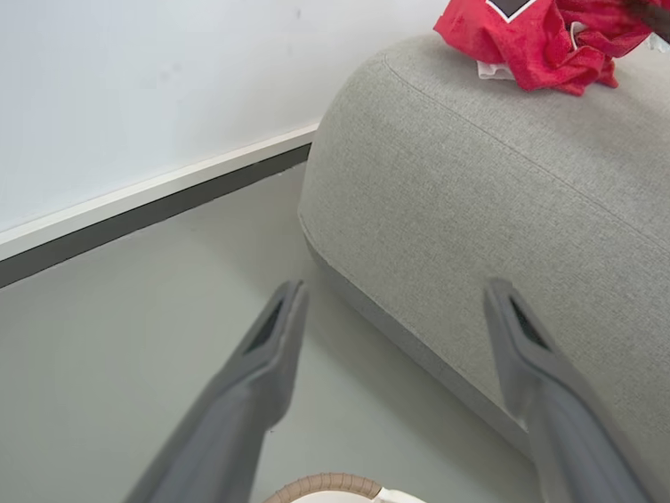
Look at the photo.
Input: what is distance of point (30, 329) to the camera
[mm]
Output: 493
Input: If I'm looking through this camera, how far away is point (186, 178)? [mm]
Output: 615
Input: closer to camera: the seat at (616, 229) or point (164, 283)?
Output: seat at (616, 229)
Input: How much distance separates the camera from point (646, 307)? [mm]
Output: 293
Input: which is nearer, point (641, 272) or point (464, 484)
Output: point (641, 272)
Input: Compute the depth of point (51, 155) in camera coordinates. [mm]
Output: 473
